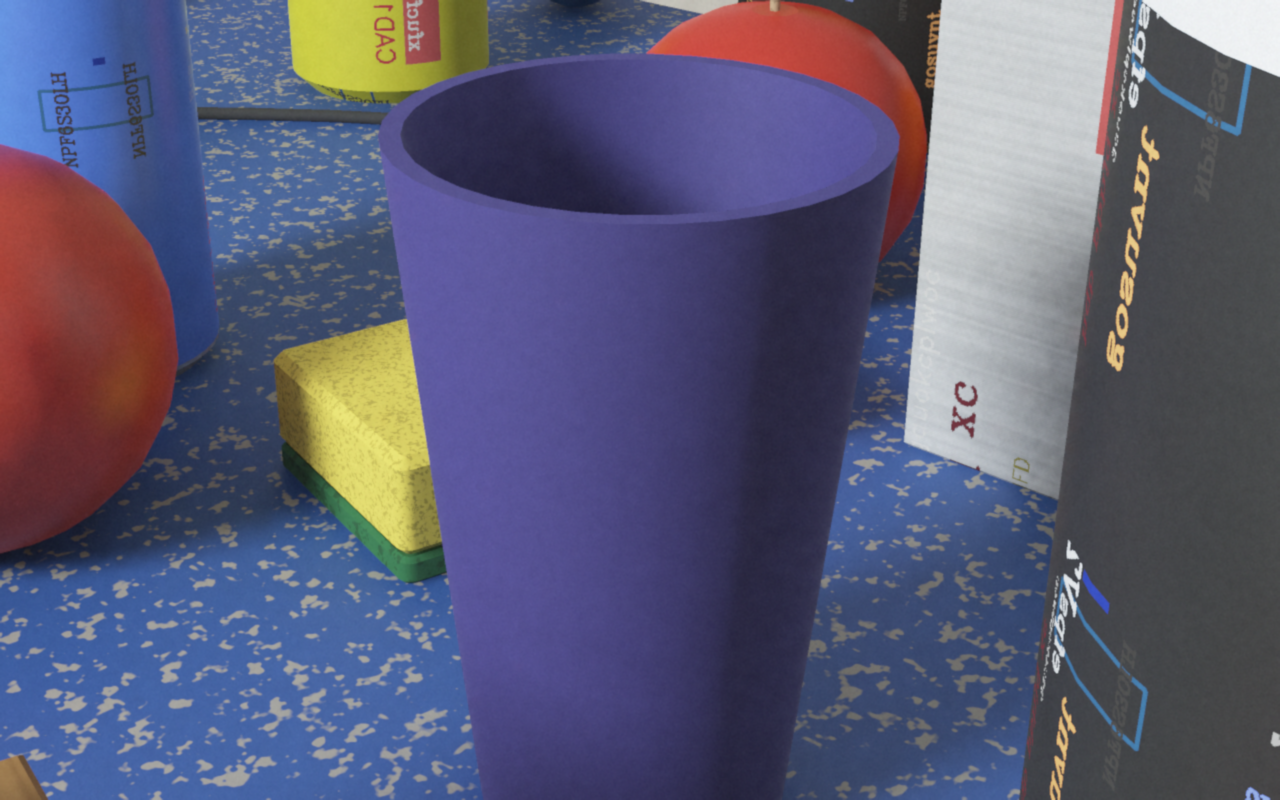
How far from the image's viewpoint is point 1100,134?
1.139ft

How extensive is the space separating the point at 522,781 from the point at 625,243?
96 millimetres

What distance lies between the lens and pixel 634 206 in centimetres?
28.8

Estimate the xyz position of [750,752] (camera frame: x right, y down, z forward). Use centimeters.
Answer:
(1.6, 5.2, 27.5)

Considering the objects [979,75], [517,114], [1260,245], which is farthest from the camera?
[979,75]

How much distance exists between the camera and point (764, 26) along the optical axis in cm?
44.0

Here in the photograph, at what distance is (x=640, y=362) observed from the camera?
23.0 cm

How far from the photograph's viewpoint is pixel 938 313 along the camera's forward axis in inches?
15.21

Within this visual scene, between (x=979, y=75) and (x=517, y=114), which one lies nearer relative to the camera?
(x=517, y=114)

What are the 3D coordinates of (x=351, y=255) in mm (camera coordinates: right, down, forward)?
(-78, -39, 497)

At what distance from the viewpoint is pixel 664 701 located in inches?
10.28

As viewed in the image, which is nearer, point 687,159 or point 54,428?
point 687,159

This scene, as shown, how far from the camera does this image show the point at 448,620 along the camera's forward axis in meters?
0.34

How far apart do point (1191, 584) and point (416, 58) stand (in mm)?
487

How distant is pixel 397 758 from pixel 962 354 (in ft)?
0.49

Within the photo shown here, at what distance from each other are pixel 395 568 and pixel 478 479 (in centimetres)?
10.8

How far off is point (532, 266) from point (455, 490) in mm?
44

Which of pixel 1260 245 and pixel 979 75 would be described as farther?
pixel 979 75

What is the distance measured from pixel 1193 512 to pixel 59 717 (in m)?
0.23

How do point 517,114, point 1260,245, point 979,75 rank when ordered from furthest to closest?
point 979,75 > point 517,114 > point 1260,245

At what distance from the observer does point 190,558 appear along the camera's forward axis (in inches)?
14.19

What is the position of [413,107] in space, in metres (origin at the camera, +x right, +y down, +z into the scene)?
(-0.032, -0.041, 0.258)

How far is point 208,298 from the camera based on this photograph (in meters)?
0.43
